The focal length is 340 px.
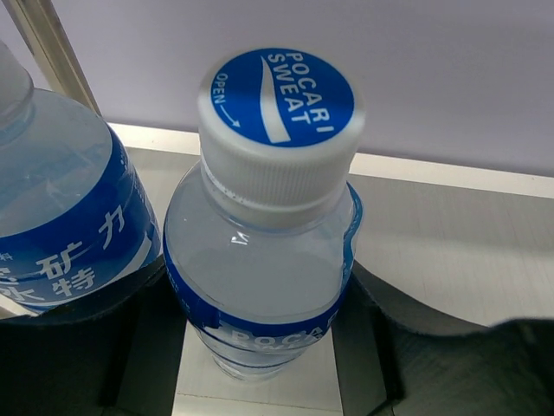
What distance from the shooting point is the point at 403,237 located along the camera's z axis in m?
0.28

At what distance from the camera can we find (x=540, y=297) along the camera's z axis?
0.26 m

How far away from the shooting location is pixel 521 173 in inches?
16.13

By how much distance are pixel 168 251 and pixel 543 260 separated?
1.046 feet

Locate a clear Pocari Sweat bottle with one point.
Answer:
(260, 260)

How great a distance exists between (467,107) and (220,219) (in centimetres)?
35.0

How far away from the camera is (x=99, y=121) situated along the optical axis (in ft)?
0.36

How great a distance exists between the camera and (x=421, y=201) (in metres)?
0.30

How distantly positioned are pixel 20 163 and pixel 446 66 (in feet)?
1.11

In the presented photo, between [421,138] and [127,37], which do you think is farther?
[421,138]

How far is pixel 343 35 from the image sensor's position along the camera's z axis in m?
0.30

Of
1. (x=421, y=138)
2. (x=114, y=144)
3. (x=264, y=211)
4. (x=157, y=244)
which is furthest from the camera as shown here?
(x=421, y=138)

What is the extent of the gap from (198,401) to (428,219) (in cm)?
22.9

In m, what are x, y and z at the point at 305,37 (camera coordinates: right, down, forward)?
(0.027, -0.155, 0.304)

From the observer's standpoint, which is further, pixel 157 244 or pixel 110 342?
pixel 157 244

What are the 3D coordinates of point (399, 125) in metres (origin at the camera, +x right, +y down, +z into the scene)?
(0.136, -0.093, 0.370)

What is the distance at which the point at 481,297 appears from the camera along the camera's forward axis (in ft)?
0.85

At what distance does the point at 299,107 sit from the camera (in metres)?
0.06
